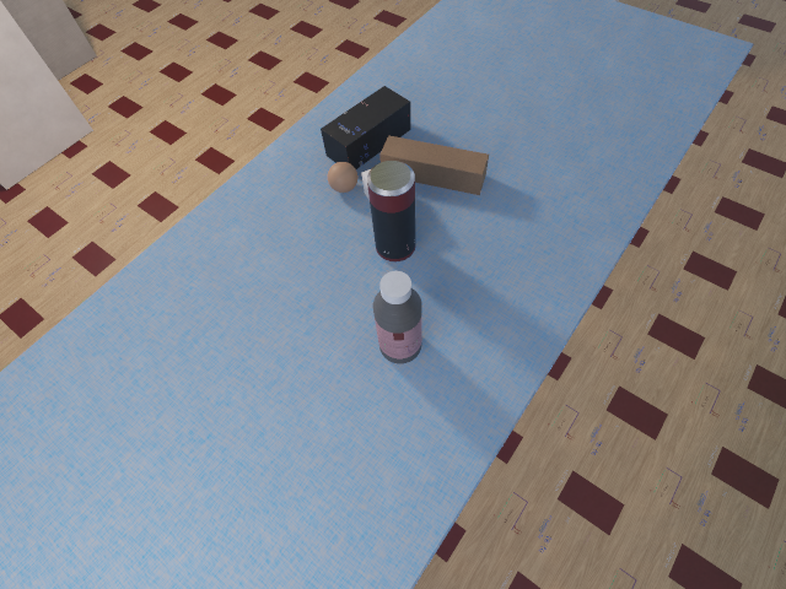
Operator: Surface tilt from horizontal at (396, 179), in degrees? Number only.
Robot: 0
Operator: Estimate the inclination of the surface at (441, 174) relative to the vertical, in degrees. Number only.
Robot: 0
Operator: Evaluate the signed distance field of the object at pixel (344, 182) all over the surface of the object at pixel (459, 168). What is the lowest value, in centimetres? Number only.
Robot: 3.6
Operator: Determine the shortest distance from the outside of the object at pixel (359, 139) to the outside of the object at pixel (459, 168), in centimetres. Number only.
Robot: 1.8
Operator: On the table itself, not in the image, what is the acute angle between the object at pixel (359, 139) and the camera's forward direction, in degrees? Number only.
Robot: 50
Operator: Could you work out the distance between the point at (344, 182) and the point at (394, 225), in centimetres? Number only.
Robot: 14.5
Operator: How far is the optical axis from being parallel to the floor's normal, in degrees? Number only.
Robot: 31
